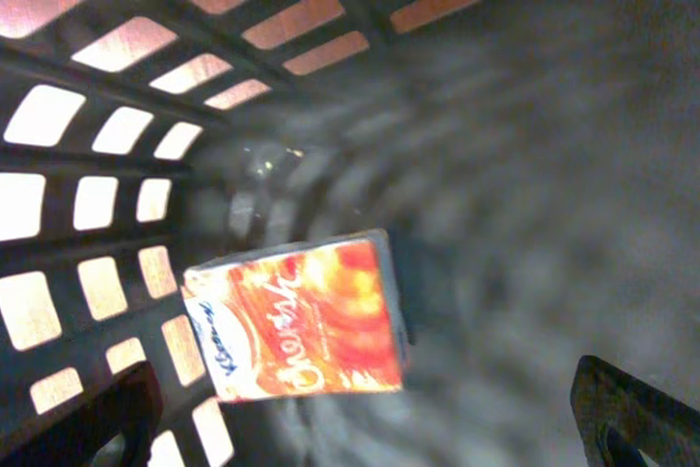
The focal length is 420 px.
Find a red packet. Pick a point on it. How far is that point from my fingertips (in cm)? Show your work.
Where the fingertips would meet: pixel (365, 383), depth: about 9.5 cm
Red packet: pixel (294, 304), depth: about 14.0 cm
Forward = object depth - fingertip depth = 14.0 - 9.5 = 4.5 cm
Right of the fingertips: about -2.4 cm
Down from the fingertips: about -1.0 cm
Distance = sqrt(forward^2 + right^2 + down^2) = sqrt(4.5^2 + (-2.4)^2 + (-1.0)^2) = 5.2 cm
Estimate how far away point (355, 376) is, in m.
0.141
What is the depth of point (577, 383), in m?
0.094
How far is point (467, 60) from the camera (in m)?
0.141
